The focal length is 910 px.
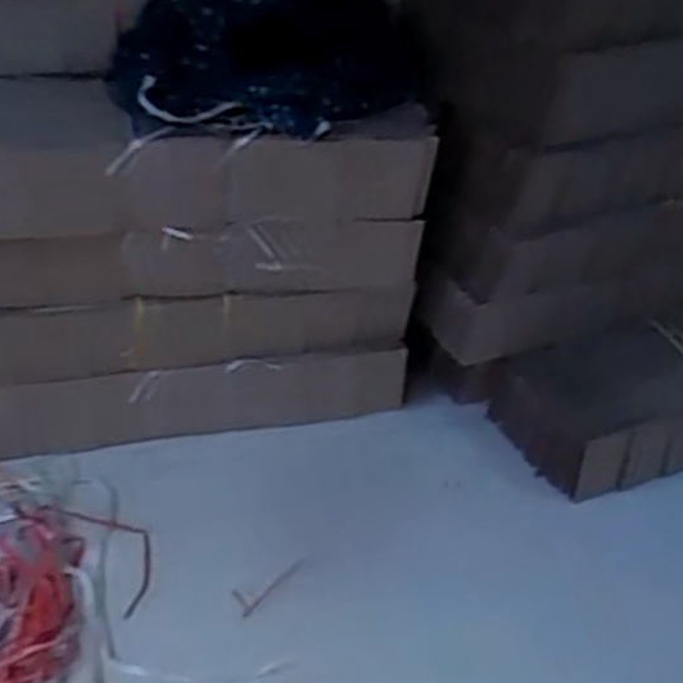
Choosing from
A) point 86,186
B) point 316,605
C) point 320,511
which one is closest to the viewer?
point 86,186

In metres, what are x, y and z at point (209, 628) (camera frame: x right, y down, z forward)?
(-0.179, 0.388, 1.239)

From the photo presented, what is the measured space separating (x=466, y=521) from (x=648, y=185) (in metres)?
0.604

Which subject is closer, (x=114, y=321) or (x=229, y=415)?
(x=114, y=321)

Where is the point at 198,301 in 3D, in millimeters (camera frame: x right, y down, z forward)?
(-217, -62, 1369)

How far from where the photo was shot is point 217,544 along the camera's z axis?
137.0 centimetres

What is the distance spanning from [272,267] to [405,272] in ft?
0.722

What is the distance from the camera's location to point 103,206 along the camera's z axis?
1.217 m

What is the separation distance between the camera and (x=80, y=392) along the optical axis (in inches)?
55.83

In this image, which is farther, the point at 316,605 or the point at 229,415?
the point at 229,415

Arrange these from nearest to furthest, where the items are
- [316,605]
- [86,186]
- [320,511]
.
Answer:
1. [86,186]
2. [316,605]
3. [320,511]

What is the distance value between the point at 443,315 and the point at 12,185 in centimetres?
69.8

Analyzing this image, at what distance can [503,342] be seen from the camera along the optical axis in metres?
1.485

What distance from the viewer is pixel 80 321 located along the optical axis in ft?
4.413

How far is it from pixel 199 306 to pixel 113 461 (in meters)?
0.282

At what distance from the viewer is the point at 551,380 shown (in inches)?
60.33

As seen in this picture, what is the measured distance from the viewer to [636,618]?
1.432m

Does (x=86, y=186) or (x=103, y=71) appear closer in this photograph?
(x=86, y=186)

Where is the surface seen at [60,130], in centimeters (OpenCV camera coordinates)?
(-37.5, -28.3, 120.2)

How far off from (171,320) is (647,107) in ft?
2.537

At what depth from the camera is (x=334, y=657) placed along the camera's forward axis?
1.287 metres

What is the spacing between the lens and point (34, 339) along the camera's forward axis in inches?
52.67

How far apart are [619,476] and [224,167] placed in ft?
2.574
